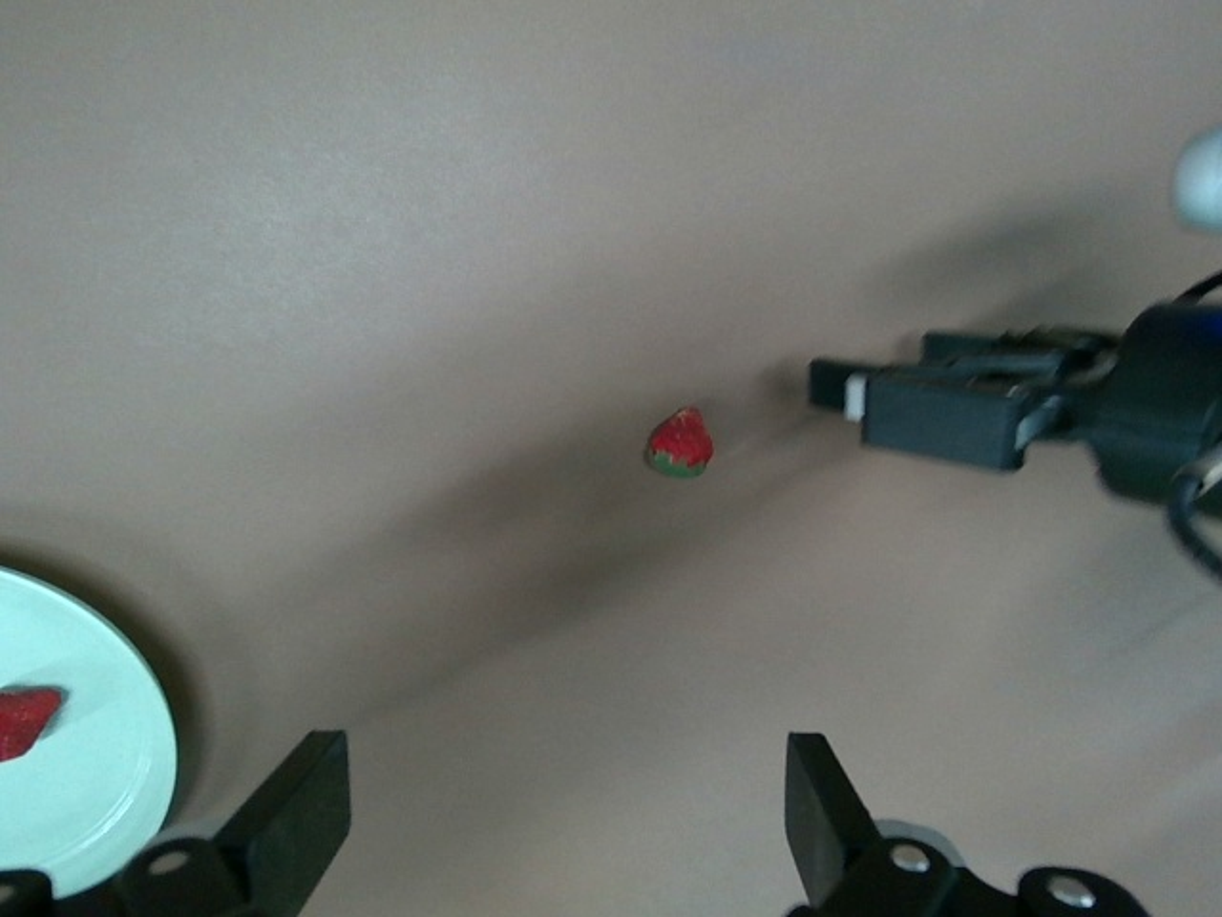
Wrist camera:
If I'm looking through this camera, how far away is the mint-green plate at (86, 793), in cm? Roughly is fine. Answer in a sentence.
The distance between the lens and the mint-green plate at (86, 793) is 36 cm.
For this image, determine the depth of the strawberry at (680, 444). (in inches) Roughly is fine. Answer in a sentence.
From the lens, the strawberry at (680, 444) is about 15 in away.
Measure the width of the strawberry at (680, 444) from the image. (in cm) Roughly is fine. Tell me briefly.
The strawberry at (680, 444) is roughly 3 cm across.
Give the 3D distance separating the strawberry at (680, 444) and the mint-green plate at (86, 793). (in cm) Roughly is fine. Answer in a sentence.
A straight line from the strawberry at (680, 444) to the mint-green plate at (86, 793) would be 34 cm long.
